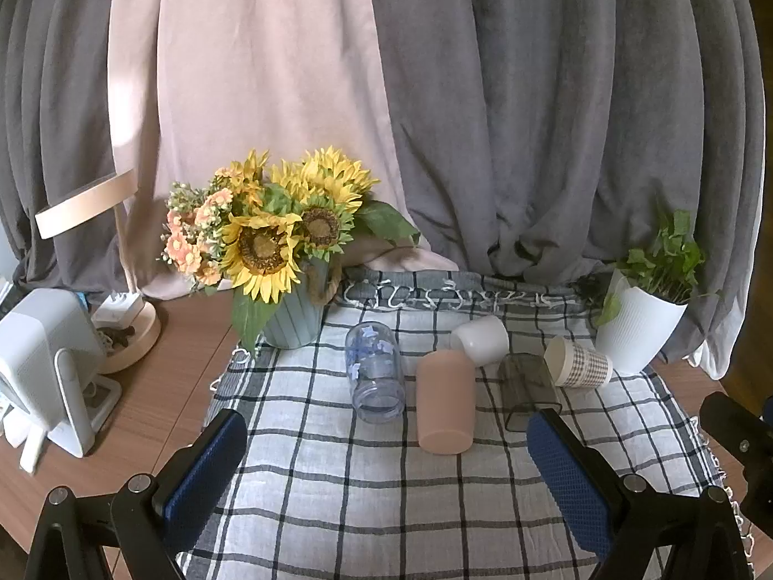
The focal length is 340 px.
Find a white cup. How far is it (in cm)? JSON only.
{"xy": [481, 339], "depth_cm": 44.5}
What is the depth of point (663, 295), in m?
0.406
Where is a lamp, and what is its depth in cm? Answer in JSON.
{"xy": [123, 309], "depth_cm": 46.8}
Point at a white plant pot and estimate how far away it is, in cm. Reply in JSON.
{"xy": [644, 321], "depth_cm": 39.4}
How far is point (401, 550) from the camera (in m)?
0.270
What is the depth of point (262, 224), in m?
0.301
